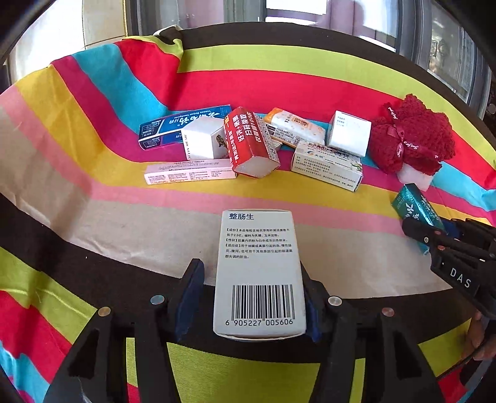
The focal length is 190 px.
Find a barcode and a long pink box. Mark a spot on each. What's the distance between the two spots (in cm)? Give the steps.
Barcode: at (263, 303), depth ≈ 8.0 cm
Long pink box: at (189, 175), depth ≈ 18.2 cm
Gap in the image plane ≈ 10.1 cm
Depth gap = 18.2 - 8.0 = 10.2 cm
Distance = √(gap in the image plane² + depth gap²) = √(10.1² + 10.2²) = 14.4 cm
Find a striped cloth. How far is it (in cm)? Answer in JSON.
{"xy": [124, 223], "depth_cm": 15.4}
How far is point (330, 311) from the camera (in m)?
0.072
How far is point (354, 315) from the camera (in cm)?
6.5
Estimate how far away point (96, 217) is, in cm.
15.5
